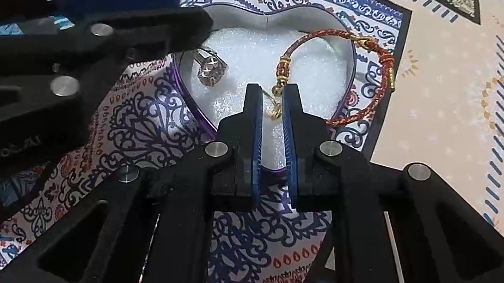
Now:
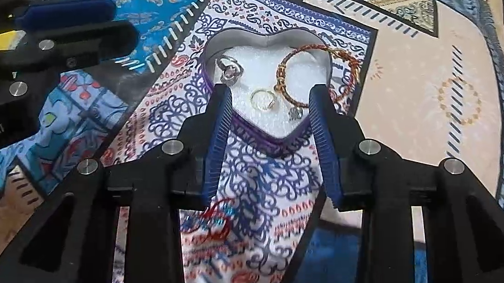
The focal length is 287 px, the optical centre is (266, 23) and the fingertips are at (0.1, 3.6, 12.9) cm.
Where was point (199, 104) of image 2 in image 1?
[172, 106]
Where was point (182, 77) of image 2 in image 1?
[155, 67]
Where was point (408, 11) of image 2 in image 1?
out of view
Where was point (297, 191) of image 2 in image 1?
[297, 233]
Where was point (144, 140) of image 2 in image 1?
[102, 150]
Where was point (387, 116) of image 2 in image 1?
[423, 127]
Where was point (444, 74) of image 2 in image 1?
[488, 72]
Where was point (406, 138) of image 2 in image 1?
[444, 156]
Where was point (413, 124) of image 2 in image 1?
[453, 138]
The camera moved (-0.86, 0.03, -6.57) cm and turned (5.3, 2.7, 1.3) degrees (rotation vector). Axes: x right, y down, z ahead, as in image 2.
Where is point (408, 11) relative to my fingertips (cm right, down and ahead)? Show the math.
In image 1: out of view, so can't triangulate
Depth by eye: about 30.4 cm
Right of the camera: about 16.6 cm
Down from the camera: about -1.3 cm
From the fingertips = (right, down, depth) - fingertips = (16.6, -1.3, 30.4) - (0.1, 3.6, 12.9) = (16.5, -4.9, 17.5) cm
Would closing now pinch that exact spot? no
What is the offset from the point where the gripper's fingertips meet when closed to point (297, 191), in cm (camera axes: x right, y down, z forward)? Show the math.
In image 1: (297, 233)
Lens distortion: too large to triangulate
Depth by eye: about 17.1 cm
Right of the camera: about 2.1 cm
Down from the camera: about 11.5 cm
From the fingertips = (right, down, depth) - fingertips = (2.1, 11.5, 17.1) - (0.1, 3.6, 12.9) = (2.0, 7.9, 4.2) cm
Would closing now pinch that exact spot? no
